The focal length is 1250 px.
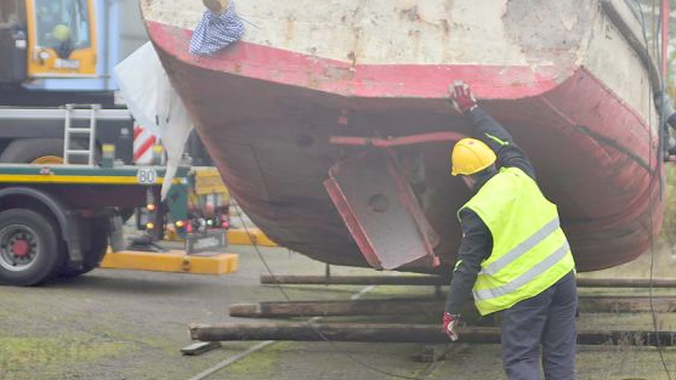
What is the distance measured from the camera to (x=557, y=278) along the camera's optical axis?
567cm

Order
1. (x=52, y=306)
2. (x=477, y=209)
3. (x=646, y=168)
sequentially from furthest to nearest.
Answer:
1. (x=52, y=306)
2. (x=646, y=168)
3. (x=477, y=209)

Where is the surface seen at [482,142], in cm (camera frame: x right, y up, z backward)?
(70, 23, -602)

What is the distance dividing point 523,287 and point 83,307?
5.81 meters

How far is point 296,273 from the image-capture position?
13.8 metres

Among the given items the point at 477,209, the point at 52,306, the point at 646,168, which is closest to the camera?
the point at 477,209

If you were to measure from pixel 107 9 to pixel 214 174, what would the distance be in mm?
15519

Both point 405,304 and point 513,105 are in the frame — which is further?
point 405,304

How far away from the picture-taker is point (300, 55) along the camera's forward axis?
607 cm

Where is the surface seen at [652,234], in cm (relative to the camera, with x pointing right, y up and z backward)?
(207, -30, -817)

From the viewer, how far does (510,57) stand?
5931mm

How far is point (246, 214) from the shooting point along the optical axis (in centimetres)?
848

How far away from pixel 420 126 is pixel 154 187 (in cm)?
539

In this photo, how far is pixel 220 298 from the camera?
11.9 metres

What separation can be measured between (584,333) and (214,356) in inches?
104

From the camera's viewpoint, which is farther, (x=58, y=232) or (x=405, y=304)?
(x=58, y=232)

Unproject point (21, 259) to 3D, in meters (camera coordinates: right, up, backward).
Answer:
(-2.90, -0.63, -11.67)

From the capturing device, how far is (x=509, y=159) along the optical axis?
594 cm

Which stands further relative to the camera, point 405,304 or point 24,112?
point 24,112

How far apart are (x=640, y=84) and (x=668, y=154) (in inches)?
28.9

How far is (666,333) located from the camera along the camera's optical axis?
8.02m

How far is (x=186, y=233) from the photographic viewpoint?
12024mm

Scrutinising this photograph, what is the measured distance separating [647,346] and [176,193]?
508 cm
